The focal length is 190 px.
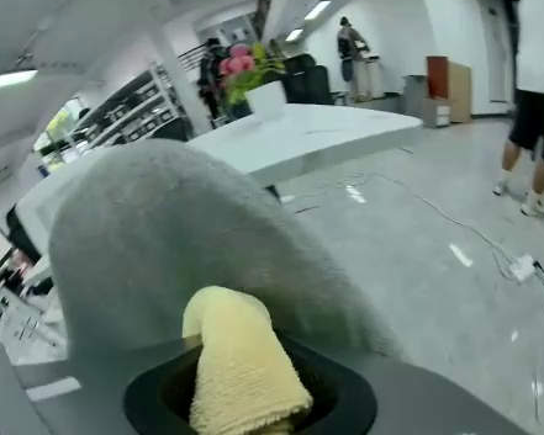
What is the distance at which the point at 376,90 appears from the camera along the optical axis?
9.611 feet

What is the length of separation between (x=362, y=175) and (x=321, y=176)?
14.16 inches

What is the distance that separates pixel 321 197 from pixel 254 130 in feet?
3.927

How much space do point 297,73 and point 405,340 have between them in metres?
2.140

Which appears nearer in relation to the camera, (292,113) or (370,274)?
(292,113)

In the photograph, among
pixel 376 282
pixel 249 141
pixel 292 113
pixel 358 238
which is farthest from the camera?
pixel 358 238

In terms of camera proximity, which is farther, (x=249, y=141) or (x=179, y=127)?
(x=179, y=127)

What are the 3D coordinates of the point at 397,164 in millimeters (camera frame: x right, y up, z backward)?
(1137, 497, -1531)

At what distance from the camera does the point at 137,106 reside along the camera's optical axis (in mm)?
2109

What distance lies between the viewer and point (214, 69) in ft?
5.627

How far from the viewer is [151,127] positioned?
2431mm

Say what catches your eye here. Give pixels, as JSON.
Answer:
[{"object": "cloth", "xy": [238, 375]}]

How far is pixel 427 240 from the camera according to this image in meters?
0.856

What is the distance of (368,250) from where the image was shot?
93.3cm

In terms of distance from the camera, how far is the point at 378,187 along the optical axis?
4.405 ft

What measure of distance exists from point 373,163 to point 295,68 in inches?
46.01

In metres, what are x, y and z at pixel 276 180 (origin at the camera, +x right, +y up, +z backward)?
(0.004, 0.030, -0.149)

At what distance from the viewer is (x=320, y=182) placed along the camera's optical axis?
162.1cm
